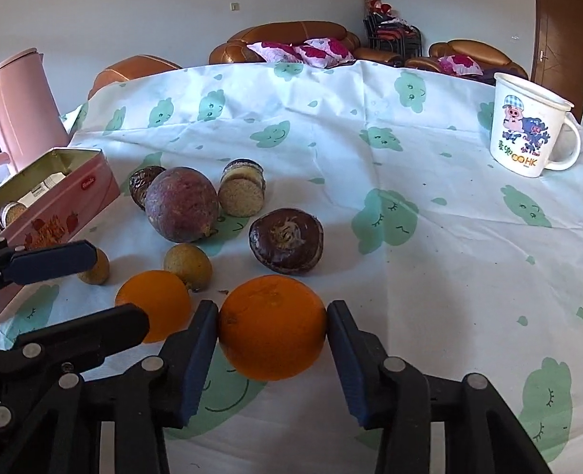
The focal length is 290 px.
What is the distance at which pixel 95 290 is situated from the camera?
16.0 centimetres

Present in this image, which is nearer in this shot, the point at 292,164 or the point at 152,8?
the point at 292,164

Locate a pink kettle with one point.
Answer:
(12, 109)

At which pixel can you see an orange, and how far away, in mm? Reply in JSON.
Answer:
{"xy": [272, 327], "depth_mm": 104}

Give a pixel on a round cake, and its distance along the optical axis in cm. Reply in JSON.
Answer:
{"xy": [242, 188], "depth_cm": 19.4}

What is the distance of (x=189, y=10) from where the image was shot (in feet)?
6.38

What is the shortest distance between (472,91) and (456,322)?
35.5 cm

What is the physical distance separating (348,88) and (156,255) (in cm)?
31.4

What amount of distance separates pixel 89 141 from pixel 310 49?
269.2cm

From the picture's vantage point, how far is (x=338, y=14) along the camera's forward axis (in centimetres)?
307.9

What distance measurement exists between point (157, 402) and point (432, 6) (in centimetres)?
469.3

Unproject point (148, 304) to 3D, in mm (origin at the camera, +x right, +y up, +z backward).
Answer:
(-66, -32, -122)

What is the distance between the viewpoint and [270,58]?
2150mm

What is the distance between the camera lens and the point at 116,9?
59.05 inches

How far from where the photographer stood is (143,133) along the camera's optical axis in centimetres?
37.4

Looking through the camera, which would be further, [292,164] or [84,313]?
[292,164]

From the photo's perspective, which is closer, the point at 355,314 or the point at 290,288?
the point at 290,288

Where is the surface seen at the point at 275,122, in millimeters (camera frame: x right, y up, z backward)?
(-19, 142, -344)

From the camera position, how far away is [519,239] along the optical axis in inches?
6.87

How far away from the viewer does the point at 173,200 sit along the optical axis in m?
0.16

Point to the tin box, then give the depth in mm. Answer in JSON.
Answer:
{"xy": [44, 213], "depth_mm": 175}
